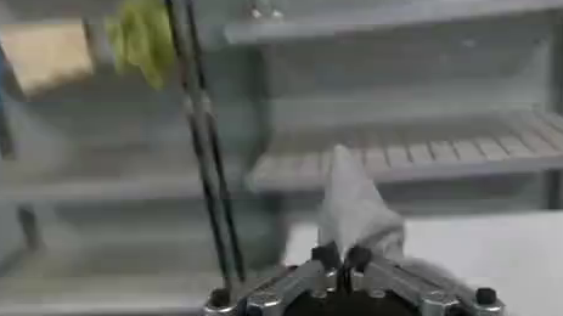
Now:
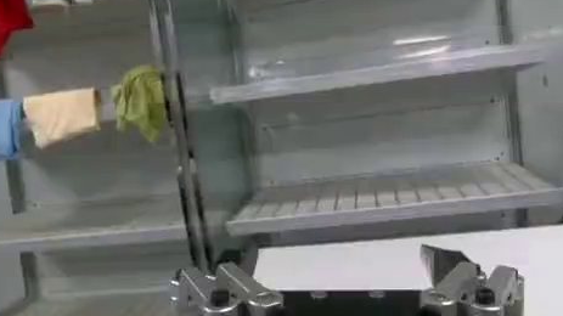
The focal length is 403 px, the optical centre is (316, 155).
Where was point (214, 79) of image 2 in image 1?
[225, 13]
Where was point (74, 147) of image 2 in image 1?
[64, 88]
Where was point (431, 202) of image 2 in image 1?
[468, 160]
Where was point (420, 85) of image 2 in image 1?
[456, 22]
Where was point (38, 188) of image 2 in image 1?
[27, 133]
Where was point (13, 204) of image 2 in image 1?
[1, 151]
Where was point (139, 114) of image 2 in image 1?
[141, 57]
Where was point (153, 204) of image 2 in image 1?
[161, 152]
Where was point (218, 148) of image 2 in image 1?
[232, 95]
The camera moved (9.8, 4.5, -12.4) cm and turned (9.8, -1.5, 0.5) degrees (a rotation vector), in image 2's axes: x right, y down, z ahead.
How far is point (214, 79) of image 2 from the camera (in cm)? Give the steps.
Same point in image 1: (225, 13)
Lens distortion: small
Without the rotation = (225, 13) rotated by (-9.8, 1.5, -0.5) degrees = (239, 88)
Disparity in x = 239 - 214 = 25 px
Pixels from centre = 239 - 316 = -77 px
Depth = (focal length * move right - pixels from centre * move ahead) / disparity = (403 * 9.8 - (-77) * (-12.4)) / 25 = (3949.4 - 954.8) / 25 = 2994.6 / 25 = 119.8 cm
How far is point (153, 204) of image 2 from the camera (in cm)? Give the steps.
Same point in image 1: (161, 152)
Lens distortion: small
Without the rotation = (161, 152) rotated by (-9.8, 1.5, -0.5) degrees = (171, 223)
Disparity in y = 223 - 204 = 19 px
Pixels from centre = 223 - 155 = 68 px
Depth = (focal length * move down - pixels from centre * move ahead) / disparity = (403 * 4.5 - 68 * (-12.4)) / 19 = (1813.5 - (-843.2)) / 19 = 2656.7 / 19 = 139.8 cm
